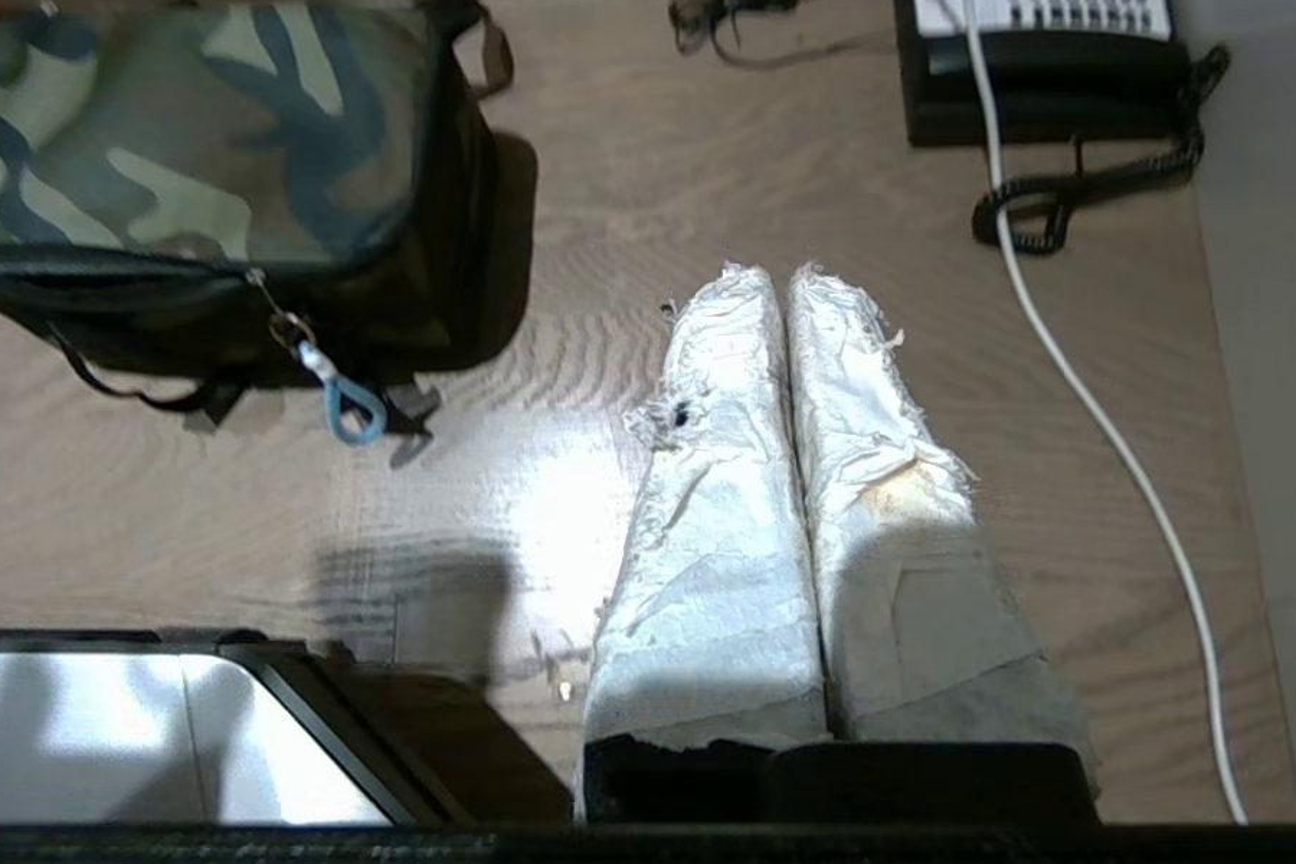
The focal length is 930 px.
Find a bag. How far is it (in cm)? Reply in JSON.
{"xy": [206, 185], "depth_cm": 55.4}
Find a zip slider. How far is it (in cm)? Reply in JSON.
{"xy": [346, 398], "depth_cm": 60.5}
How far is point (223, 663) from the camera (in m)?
0.400
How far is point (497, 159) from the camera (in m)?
0.750
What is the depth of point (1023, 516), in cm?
65.6
